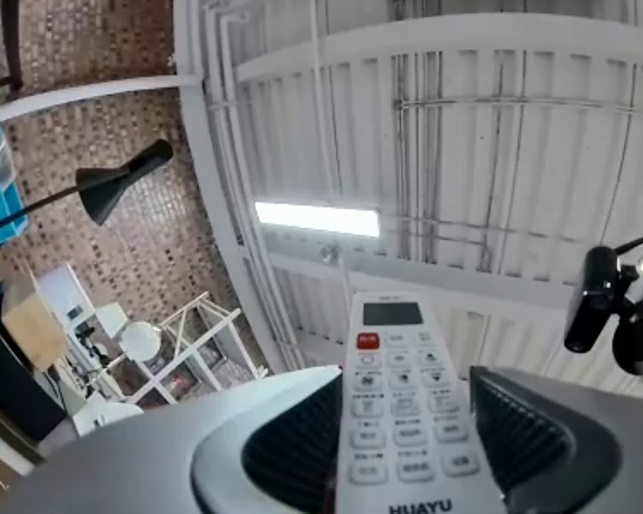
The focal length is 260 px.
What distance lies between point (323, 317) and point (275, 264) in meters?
1.058

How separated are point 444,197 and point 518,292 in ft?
3.181

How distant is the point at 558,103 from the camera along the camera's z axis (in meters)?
1.040

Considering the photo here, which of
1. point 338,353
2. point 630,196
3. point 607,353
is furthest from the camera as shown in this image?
point 338,353

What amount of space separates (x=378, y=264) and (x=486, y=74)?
5.779 feet

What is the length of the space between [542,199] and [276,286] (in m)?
2.787

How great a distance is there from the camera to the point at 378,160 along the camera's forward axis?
2.021 meters

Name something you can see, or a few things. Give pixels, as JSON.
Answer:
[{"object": "remote control", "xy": [400, 386]}]

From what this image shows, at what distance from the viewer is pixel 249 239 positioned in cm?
289.6

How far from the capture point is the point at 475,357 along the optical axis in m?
2.379

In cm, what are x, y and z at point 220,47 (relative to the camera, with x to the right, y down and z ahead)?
(-106.5, -190.5, 206.6)

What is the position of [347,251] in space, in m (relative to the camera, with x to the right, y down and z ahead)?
(0.253, -0.060, 2.613)

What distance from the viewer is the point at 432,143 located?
1695 mm

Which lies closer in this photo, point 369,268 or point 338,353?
point 369,268

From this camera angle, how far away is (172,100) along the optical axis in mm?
2205

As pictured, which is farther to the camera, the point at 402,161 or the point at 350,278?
the point at 350,278

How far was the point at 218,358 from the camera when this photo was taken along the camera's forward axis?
3.146 metres

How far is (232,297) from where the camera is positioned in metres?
3.249
